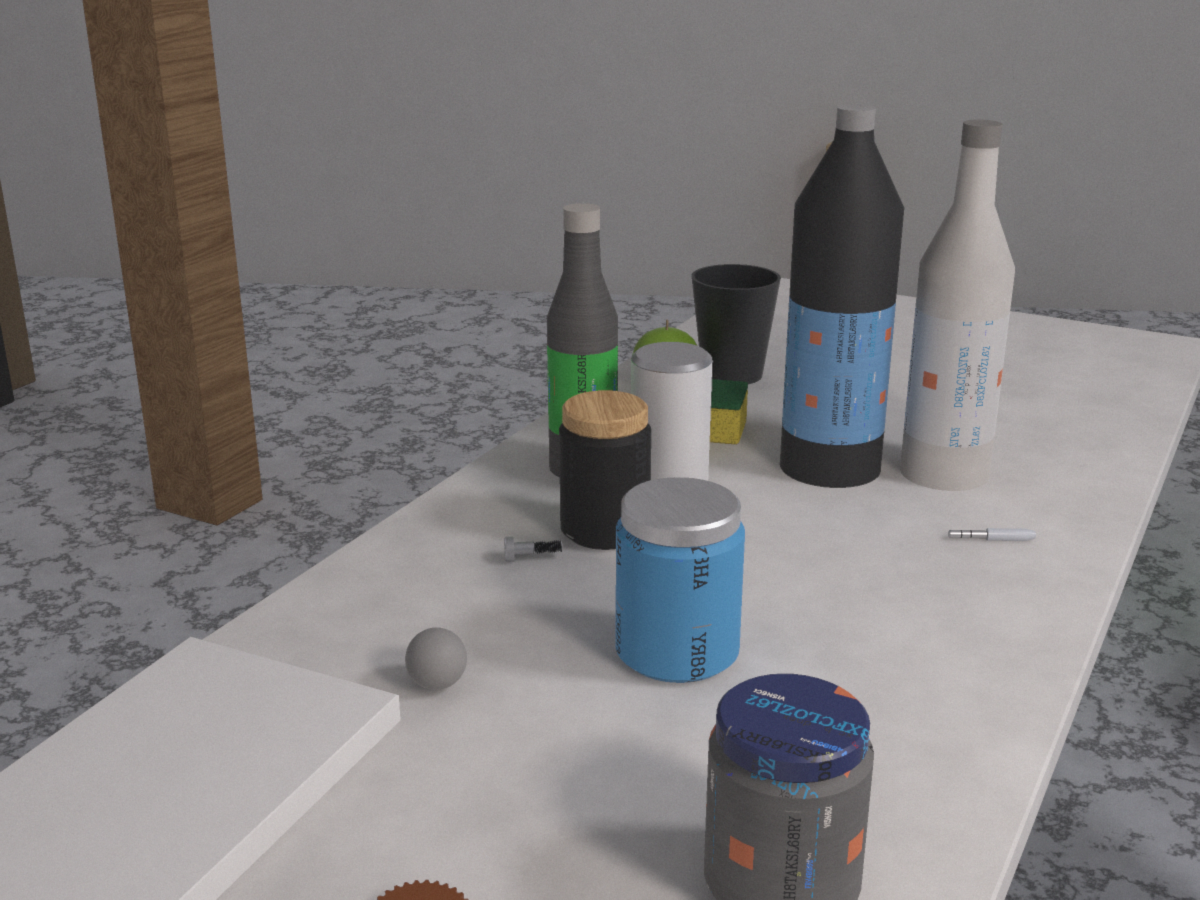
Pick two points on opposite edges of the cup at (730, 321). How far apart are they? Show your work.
Real size ≈ 7.6 cm
Edges: (696, 317), (771, 327)
Size in the image = sqrt((771 - 696)^2 + (327 - 317)^2) = 76 px
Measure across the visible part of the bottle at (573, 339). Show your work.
Real size ≈ 5.8 cm
Edges: (547, 339), (617, 339)
Size in the image = 617 - 547 = 70 px
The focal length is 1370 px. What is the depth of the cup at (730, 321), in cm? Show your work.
Depth = focal length * real size / size in the image = 1370 * 7.6 / 76 = 137.0 cm
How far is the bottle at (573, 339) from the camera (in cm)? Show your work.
Depth = focal length * real size / size in the image = 1370 * 5.8 / 70 = 113.5 cm
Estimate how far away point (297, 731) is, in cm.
81.4
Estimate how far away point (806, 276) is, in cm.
111.2
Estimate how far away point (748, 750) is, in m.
0.66
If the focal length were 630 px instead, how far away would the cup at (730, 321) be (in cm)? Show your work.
Depth = focal length * real size / size in the image = 630 * 7.6 / 76 = 63.0 cm
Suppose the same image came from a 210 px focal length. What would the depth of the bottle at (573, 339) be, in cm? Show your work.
Depth = focal length * real size / size in the image = 210 * 5.8 / 70 = 17.4 cm
